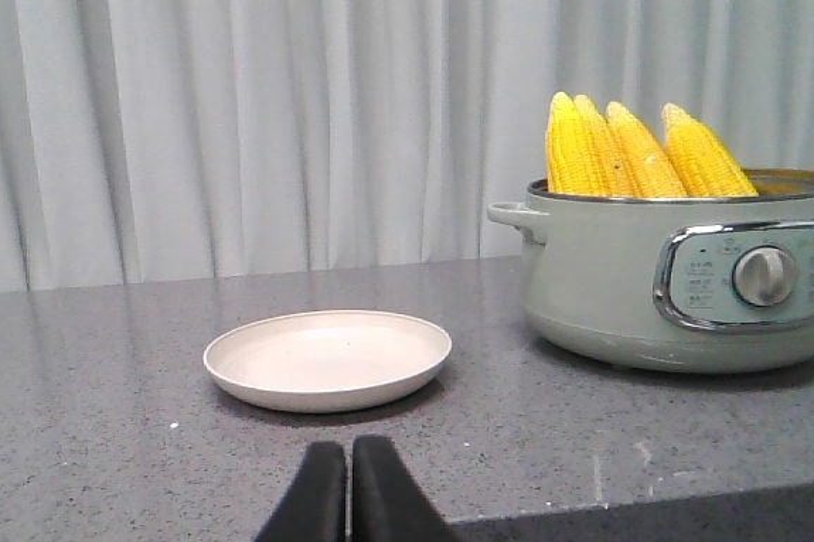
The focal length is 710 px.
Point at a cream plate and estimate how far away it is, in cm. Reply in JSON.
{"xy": [347, 360], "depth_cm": 58.6}
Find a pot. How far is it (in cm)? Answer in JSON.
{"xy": [658, 283], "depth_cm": 48.4}
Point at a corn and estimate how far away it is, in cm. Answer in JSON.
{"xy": [708, 170], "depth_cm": 61.3}
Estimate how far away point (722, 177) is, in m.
0.606
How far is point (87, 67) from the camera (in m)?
0.879
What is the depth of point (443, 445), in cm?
44.5
